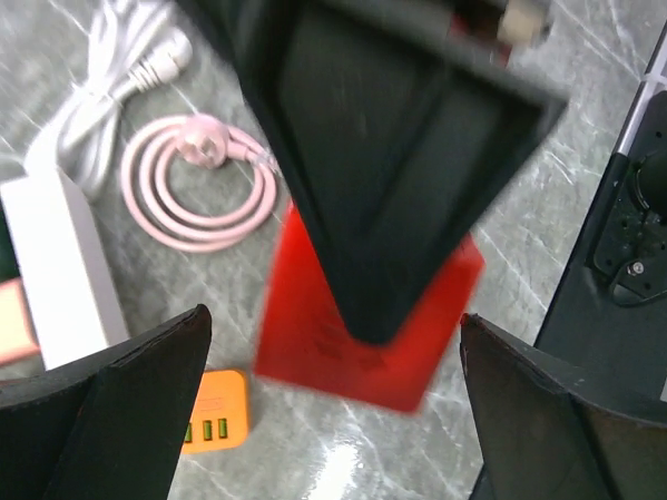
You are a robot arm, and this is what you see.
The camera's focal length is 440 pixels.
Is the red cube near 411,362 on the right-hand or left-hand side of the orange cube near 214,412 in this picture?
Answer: right
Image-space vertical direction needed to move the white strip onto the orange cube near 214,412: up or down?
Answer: down
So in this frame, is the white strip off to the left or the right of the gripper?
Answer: left
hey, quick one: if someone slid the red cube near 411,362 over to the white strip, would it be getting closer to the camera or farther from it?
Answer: farther
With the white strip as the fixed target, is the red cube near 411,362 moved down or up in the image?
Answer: up
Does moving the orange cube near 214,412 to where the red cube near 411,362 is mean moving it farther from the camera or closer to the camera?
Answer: closer
